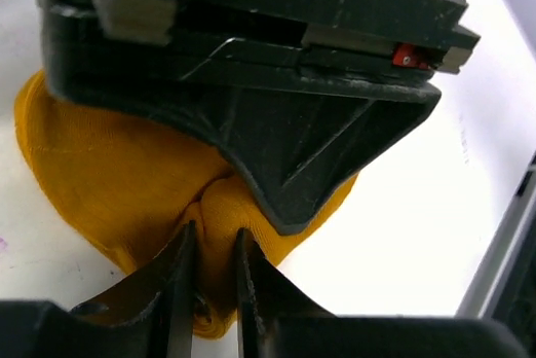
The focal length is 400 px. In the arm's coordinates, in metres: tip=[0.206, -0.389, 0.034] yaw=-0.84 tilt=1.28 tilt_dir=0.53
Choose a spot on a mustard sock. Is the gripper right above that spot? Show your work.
Mustard sock: at (125, 178)
Spot straight below the gripper: (218, 236)
Error right in the image: about -0.034 m
Error up in the image: about 0.019 m
Image right, in the arm's axes = (cos(yaw), sin(yaw)) = (cos(-0.84), sin(-0.84)) = (0.667, -0.745)
Image up, in the arm's axes = (-sin(yaw), cos(yaw)) = (0.745, 0.667)
Move = error right * image right + error up * image up = -0.034 * (0.667, -0.745) + 0.019 * (0.745, 0.667) = (-0.009, 0.038) m
Goal = tip + move = (0.206, -0.389) + (-0.009, 0.038) = (0.197, -0.351) m
Length of the move = sqrt((-0.009)^2 + 0.038^2) = 0.039 m
Lined up (within 0.02 m)? 0.039 >= 0.02, so no
